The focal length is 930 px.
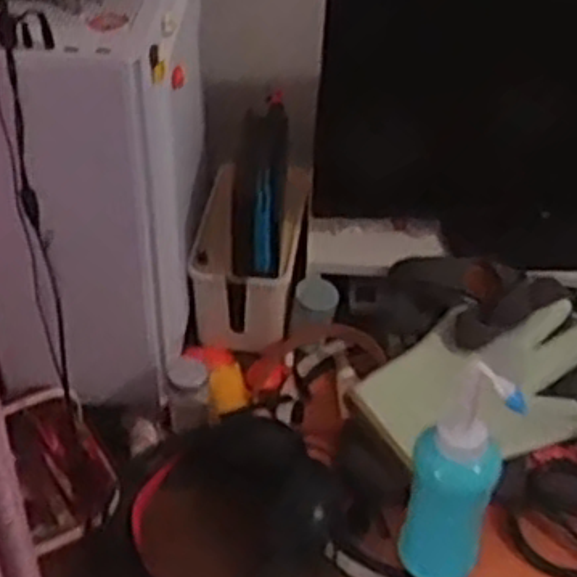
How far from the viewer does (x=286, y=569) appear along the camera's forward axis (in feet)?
2.964

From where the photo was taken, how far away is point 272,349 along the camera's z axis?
1.130 m

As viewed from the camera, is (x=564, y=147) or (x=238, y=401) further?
(x=564, y=147)

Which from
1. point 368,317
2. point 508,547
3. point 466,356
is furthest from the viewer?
point 368,317

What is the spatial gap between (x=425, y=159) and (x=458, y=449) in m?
0.657

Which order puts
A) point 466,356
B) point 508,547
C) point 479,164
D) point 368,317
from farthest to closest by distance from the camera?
point 479,164 > point 368,317 > point 466,356 > point 508,547

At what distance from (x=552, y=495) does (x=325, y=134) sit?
0.607 meters

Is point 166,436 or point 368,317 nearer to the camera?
point 166,436

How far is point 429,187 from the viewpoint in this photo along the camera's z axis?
4.693 feet

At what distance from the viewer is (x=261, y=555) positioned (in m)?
0.902

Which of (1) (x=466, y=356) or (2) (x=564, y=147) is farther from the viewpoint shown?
(2) (x=564, y=147)

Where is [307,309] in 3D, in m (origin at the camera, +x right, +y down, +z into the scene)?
(0.022, 0.023, 1.069)

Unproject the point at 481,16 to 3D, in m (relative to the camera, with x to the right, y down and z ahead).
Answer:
(0.208, -0.293, 1.000)

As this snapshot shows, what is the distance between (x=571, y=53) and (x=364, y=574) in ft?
1.924

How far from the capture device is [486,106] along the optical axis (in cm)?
119.4

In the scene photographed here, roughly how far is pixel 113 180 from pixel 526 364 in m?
0.495

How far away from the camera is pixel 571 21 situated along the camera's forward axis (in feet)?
3.122

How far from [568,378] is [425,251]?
0.689 feet

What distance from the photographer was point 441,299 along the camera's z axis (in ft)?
3.526

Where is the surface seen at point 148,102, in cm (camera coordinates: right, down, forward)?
(-12.4, -16.6, 81.9)

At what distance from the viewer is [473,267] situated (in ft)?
3.455

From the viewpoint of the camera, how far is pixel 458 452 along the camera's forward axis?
2.597 feet

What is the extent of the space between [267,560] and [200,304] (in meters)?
0.291
